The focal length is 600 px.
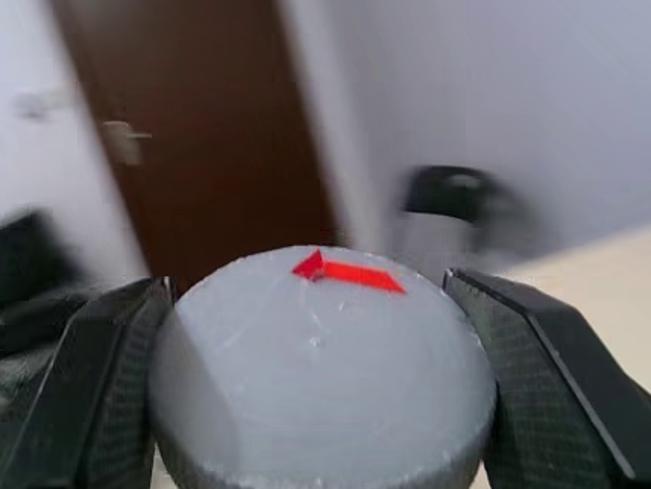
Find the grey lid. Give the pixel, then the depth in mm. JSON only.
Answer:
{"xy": [320, 388], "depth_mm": 79}

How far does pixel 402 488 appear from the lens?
7.0 centimetres

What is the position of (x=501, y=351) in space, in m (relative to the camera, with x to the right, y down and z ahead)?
(0.024, 0.015, 0.085)

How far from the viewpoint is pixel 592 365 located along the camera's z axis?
7.1cm

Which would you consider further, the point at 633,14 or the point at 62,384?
the point at 633,14

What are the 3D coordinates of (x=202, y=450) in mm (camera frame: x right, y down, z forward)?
(-15, 25, 72)

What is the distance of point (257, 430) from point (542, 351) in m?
0.036

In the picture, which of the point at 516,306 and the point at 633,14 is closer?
the point at 516,306

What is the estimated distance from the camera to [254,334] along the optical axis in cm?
8.5

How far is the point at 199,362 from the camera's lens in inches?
3.21

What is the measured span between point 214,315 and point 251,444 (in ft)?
0.074

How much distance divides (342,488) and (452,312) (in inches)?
1.40

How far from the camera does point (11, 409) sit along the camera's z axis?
6.5cm

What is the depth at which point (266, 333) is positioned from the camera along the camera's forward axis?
86mm

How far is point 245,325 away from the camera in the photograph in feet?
0.284

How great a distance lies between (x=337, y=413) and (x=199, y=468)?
0.060ft

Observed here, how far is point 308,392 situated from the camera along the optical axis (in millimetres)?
78
